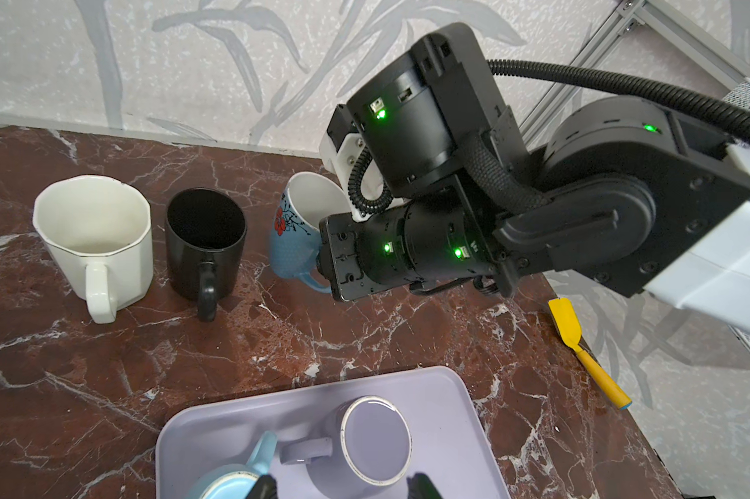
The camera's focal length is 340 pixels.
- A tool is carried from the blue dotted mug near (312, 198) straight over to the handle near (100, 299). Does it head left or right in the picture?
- left
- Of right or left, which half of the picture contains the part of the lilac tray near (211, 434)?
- left
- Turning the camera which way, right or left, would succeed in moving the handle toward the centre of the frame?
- left
